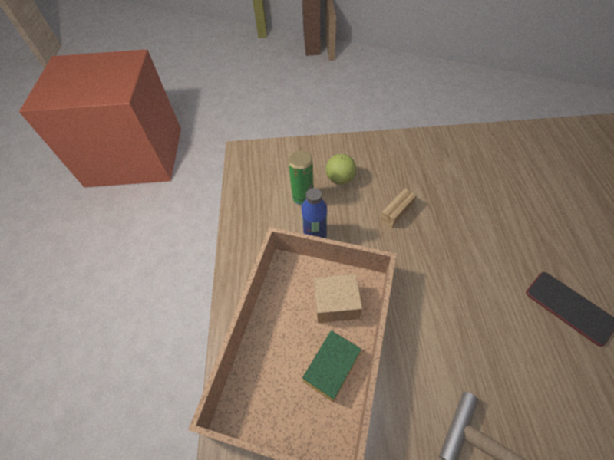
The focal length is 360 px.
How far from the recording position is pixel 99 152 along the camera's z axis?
1863mm

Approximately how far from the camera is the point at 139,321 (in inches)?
63.59

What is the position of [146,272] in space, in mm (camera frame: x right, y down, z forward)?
(-790, 209, 1753)

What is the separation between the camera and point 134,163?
6.370 ft

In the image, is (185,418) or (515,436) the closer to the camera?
(515,436)

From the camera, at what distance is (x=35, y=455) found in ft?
4.400

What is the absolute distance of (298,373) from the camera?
642mm

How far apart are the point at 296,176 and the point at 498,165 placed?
52.6 cm

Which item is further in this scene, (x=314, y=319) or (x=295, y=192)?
(x=295, y=192)

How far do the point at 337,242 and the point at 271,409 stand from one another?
0.323 metres

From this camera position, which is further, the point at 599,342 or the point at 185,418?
the point at 185,418

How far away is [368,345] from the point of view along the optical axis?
66.5 cm

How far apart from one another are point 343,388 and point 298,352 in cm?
10.1

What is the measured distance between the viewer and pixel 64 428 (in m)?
1.387

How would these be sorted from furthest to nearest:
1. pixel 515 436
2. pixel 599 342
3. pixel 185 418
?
1. pixel 185 418
2. pixel 599 342
3. pixel 515 436

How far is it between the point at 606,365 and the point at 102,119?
199.0 centimetres

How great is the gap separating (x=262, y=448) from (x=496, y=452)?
0.359 m

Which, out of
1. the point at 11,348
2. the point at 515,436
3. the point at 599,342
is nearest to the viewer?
the point at 515,436

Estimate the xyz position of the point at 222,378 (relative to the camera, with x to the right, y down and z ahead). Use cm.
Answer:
(-14.6, 25.5, 61.4)

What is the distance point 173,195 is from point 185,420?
1.162 metres

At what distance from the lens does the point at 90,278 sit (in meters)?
1.746

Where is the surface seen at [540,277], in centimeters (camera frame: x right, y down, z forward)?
(47.2, 9.7, 72.1)

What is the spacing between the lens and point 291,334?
682 mm
